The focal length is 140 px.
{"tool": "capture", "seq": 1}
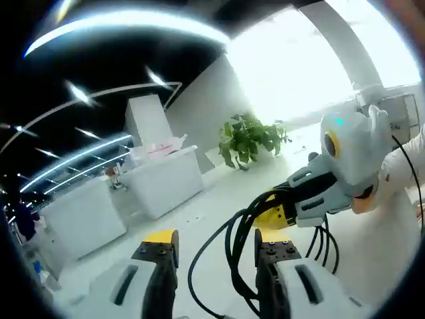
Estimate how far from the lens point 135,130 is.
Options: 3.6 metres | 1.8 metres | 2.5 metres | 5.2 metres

2.5 metres

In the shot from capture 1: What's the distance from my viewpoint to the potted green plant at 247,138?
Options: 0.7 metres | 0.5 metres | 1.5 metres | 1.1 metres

0.7 metres

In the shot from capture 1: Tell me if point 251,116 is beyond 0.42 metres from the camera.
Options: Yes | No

Yes

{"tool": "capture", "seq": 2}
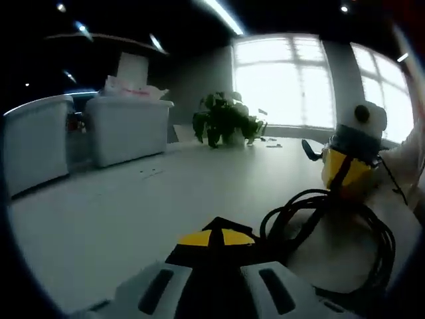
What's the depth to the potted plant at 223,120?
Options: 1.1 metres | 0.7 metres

0.7 metres

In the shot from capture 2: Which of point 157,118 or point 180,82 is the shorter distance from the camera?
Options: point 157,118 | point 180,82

point 157,118

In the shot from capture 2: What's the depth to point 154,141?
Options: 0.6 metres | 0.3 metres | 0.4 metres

0.6 metres

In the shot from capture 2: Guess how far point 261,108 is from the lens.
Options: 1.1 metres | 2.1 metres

2.1 metres

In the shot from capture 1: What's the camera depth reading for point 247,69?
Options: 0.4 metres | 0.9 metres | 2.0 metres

2.0 metres

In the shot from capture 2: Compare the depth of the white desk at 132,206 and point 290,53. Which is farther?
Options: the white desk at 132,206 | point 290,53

point 290,53

